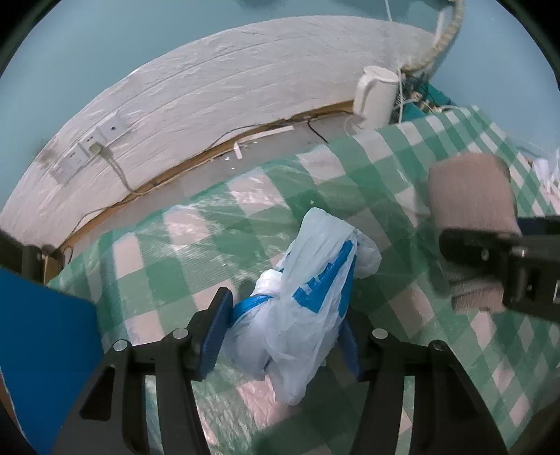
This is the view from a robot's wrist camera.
Question: Check whether the distance from the camera to the point at [230, 101] is below 930 millimeters. Reply YES or NO.
Answer: YES

Question: Check whether the distance from the camera to the point at [179, 233] is below 300 millimeters. Reply YES or NO.
Answer: YES

Question: Check whether the distance from the camera to the point at [277, 366] is below 170 millimeters. Reply YES or NO.
Answer: YES

Question: Check whether the distance from the camera to the point at [276, 238] is below 110 millimeters. Reply YES or NO.
Answer: NO

Question: Check whether the distance from the camera to the point at [176, 312] is below 230 millimeters. Reply YES or NO.
Answer: YES

Question: Check whether the distance from the camera to the point at [356, 161] is below 70 millimeters. Reply YES or NO.
Answer: NO

Question: How far is the point at [455, 230] from me, looking through this camera?
Answer: around 84 millimeters

